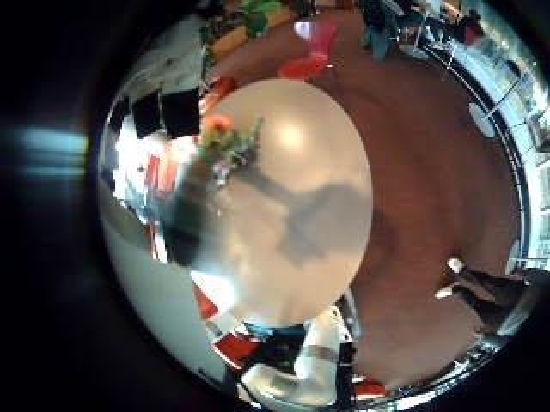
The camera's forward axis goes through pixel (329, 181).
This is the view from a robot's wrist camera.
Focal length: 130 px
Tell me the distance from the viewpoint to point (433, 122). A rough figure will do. Around 112 centimetres
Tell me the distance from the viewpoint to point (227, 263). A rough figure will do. Around 27 centimetres
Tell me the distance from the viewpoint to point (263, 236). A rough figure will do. Around 28 centimetres
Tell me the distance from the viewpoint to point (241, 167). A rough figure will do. Around 32 centimetres
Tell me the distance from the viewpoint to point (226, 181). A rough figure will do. Around 32 centimetres
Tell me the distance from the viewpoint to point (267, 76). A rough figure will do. Around 150 centimetres
